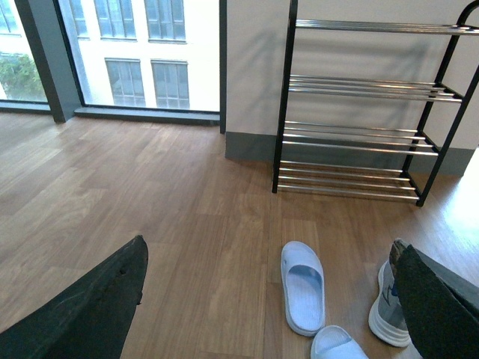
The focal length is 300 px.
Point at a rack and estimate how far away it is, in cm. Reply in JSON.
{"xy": [382, 183], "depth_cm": 103.3}
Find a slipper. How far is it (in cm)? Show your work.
Location: (301, 269)
Endpoints: (283, 290), (324, 286)
Apparent span = √((324 − 283)² + (290 − 286)²) = 41 px
True span ≈ 8.8 cm
Distance = focal length × true span ÷ apparent span = 300 × 8.8 ÷ 41 = 64.4 cm
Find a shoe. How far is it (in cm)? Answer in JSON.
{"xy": [386, 323], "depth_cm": 56.9}
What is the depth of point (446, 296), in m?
0.074
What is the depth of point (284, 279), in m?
0.673
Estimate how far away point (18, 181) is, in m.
1.055
